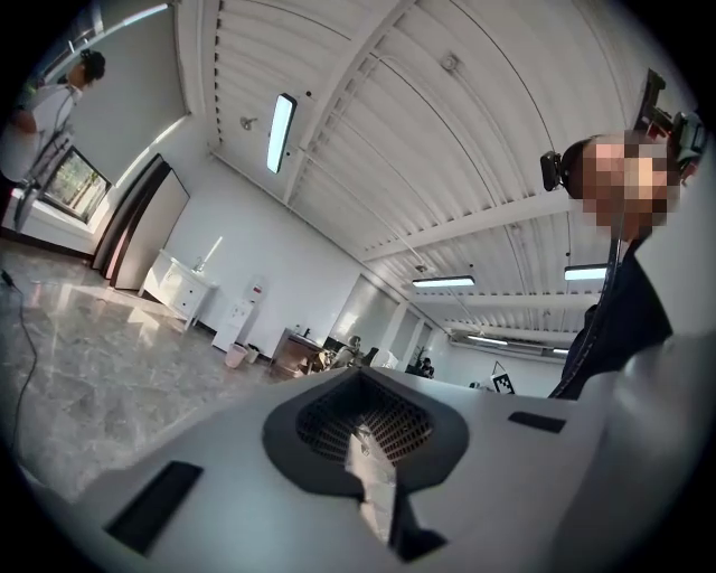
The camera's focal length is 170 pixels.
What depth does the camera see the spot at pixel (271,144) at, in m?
Around 1.557 metres.
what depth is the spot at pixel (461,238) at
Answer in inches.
Around 84.5 inches.
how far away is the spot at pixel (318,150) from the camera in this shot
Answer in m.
Around 1.858 metres.
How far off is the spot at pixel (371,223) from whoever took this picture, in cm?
Around 280.4 centimetres.
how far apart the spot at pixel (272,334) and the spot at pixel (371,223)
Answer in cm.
Around 272.0 centimetres.
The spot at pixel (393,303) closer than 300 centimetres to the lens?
No.
